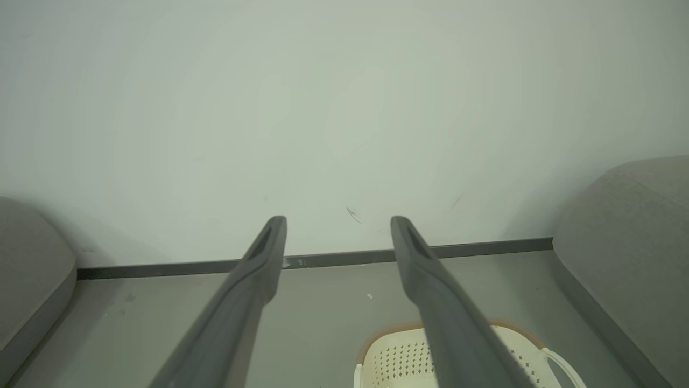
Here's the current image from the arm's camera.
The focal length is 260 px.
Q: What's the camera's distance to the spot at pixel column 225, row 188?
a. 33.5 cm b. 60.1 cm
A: b
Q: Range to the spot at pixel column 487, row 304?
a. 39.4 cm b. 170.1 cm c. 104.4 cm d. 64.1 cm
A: d
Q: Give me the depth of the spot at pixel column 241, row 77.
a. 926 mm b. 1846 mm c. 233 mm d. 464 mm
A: d
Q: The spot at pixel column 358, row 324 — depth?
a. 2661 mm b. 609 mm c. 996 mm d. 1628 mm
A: b
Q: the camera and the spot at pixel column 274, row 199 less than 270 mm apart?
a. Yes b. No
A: b
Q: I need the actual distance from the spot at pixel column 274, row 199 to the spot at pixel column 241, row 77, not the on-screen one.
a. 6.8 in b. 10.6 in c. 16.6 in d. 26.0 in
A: b
